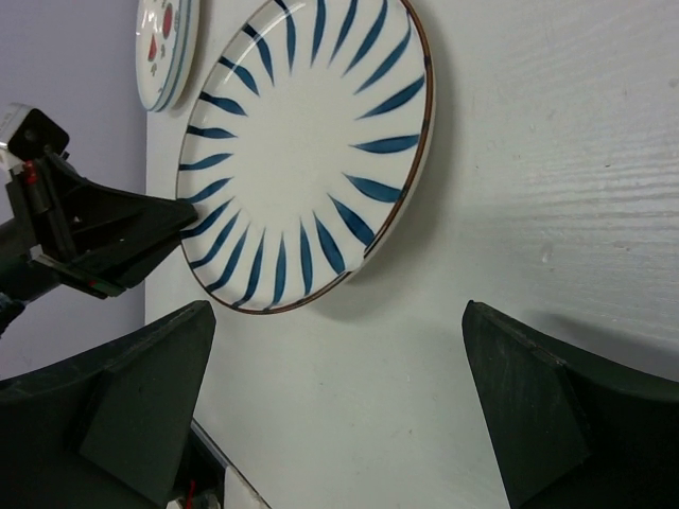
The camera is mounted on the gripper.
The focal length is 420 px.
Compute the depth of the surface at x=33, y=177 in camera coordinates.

271 mm

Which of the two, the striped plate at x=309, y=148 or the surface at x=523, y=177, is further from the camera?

The striped plate at x=309, y=148

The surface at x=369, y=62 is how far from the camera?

215 mm

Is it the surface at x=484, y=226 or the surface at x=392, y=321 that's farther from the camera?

The surface at x=392, y=321

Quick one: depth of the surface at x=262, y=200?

277 mm

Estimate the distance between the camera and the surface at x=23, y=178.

275 mm

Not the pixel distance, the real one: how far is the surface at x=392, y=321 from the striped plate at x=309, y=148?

116 mm

